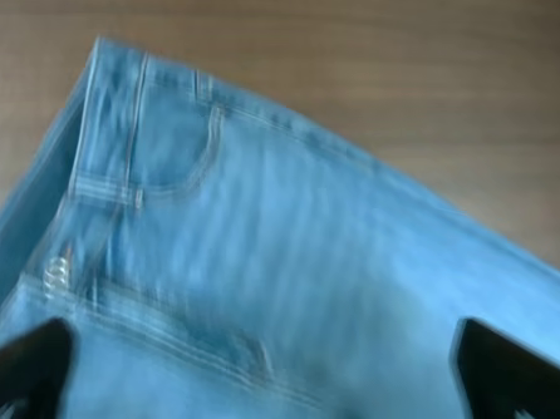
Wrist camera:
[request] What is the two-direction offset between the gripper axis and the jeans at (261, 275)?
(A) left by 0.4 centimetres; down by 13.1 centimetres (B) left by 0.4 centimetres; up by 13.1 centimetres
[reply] (A)
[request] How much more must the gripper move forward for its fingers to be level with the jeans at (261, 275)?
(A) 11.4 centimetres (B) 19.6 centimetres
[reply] (B)
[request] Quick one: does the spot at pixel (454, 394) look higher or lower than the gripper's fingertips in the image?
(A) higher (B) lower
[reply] (B)
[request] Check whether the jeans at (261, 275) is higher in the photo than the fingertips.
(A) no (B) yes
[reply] (B)
